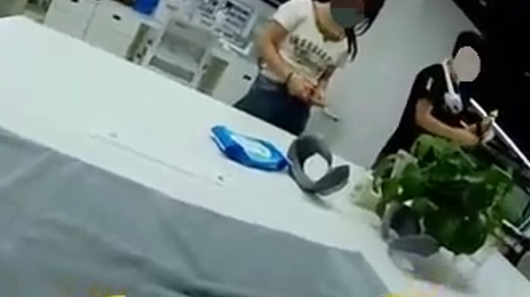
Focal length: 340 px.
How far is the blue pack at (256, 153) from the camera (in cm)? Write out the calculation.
Physical size ~ 18.2 cm
Endpoints: (213, 138), (287, 164)
Apparent size = sqrt((287 - 213)**2 + (164 - 138)**2) = 78 px
Distance from the camera = focal length * physical size / apparent size = 340 * 18.2 / 78 = 79.3 cm
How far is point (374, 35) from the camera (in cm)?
356.6
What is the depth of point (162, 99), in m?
0.828
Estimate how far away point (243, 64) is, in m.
2.858
